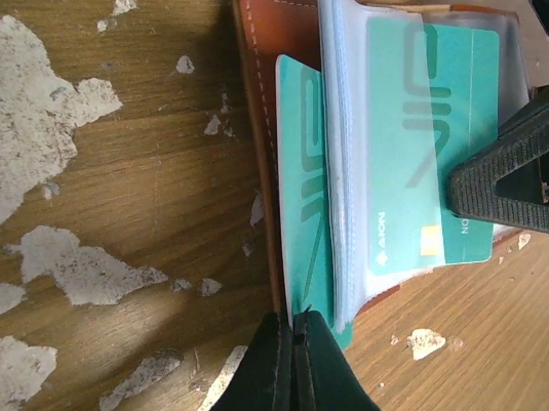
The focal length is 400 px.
Figure out the depth difference between point (255, 202) and the closer point (87, 230)
Answer:
26 millimetres
i need the depth for the reddish-brown card holder seen at (252, 67)
Answer:
104 millimetres
In terms of distance from the camera, does point (97, 323) exceed point (437, 337)? True or false?
Answer:
false
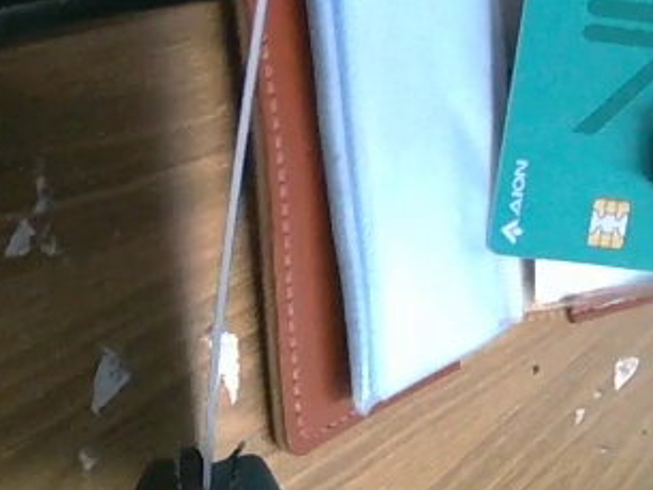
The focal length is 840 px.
Figure out the depth difference between point (540, 351) and the closer open holder seen at (298, 332)
Answer:
83 millimetres
i need the depth for point (405, 112)
Answer:
167 millimetres
In terms of distance from the camera, does point (114, 101) exceed point (356, 230)? True or false?
Answer:
false
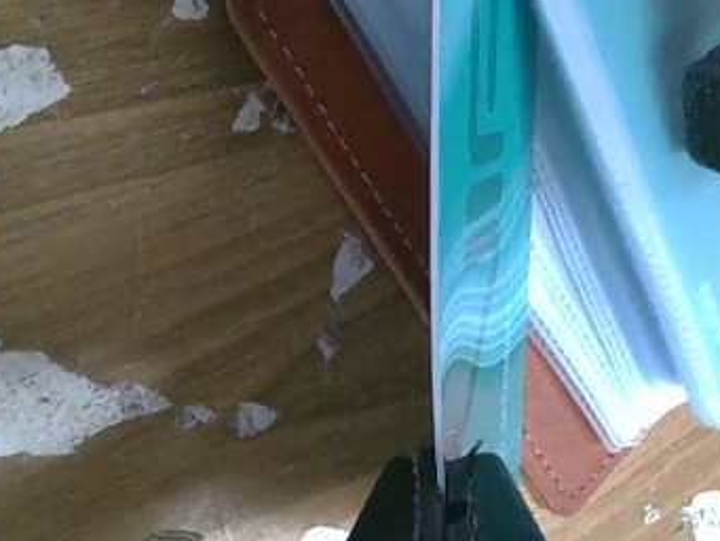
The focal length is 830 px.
Figure out the depth difference between point (699, 520) and the closer teal card seen at (482, 182)
Answer:
75 millimetres
i need the depth for the card holder seen at (324, 98)
Answer:
115 millimetres
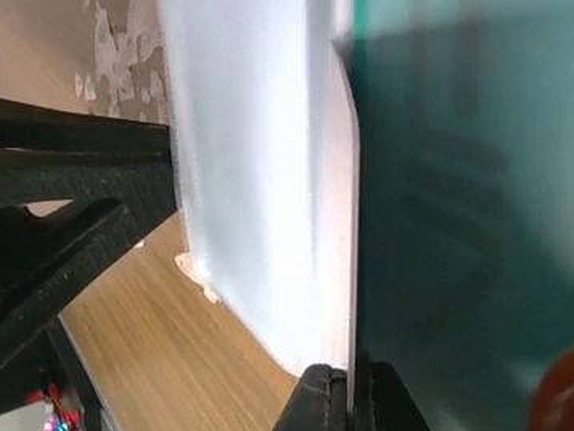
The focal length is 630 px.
Figure out the depth difference between point (288, 102) and the closer teal credit card seen at (539, 179)
Answer:
43 millimetres
i need the depth for point (460, 262)
Answer:
97 millimetres
